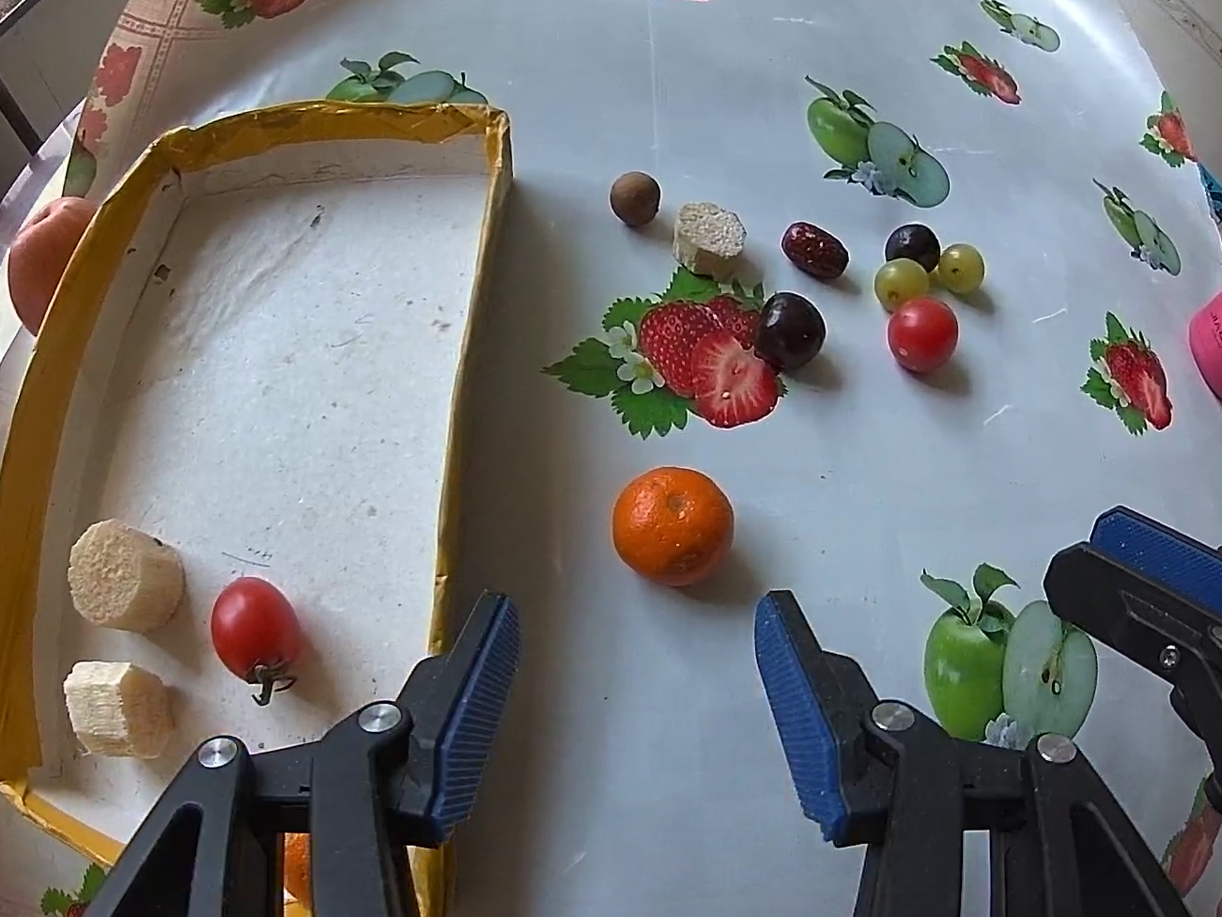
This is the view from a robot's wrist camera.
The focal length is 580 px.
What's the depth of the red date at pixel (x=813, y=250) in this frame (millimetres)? 223 mm
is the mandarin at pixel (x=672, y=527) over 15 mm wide yes
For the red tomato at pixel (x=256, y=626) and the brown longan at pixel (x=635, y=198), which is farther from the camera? the brown longan
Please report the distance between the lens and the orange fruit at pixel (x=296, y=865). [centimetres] 11 cm
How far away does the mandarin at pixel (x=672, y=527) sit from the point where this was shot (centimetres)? 16 cm
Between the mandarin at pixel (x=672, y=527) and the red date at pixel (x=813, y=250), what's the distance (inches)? 5 in
